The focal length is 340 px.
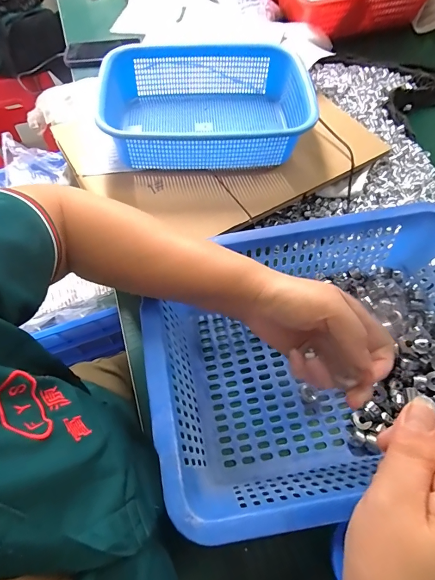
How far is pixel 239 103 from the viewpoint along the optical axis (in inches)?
21.49

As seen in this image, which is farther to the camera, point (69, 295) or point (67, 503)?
point (69, 295)

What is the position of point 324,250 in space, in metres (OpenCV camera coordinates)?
(0.125, -0.047, 0.412)

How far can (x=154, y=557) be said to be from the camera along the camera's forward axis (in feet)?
0.765

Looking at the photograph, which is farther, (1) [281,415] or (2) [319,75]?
(2) [319,75]

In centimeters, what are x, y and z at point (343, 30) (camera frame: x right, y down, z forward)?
(25.4, -52.6, 70.6)

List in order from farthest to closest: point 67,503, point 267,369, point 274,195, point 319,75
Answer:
point 319,75
point 274,195
point 267,369
point 67,503

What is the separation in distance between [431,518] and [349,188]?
430 millimetres

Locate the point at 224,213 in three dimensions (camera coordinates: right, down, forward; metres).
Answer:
(0.008, -0.101, 0.451)

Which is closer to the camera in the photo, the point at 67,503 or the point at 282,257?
the point at 67,503

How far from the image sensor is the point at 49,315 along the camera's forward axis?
83.3 centimetres

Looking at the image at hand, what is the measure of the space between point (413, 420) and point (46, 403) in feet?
0.744

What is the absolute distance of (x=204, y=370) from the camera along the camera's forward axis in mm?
416

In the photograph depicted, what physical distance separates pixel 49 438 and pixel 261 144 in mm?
400

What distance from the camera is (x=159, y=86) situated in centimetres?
54.4

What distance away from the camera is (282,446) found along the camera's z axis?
14.85 inches

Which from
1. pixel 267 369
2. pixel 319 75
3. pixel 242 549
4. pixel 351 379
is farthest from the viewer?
pixel 319 75

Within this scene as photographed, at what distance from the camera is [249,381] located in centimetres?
40.9

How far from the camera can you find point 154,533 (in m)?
0.242

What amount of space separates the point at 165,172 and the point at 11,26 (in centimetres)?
104.6

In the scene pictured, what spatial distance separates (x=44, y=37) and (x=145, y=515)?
4.691ft

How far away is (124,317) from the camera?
1.467ft

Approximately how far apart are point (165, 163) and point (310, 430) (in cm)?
37.9
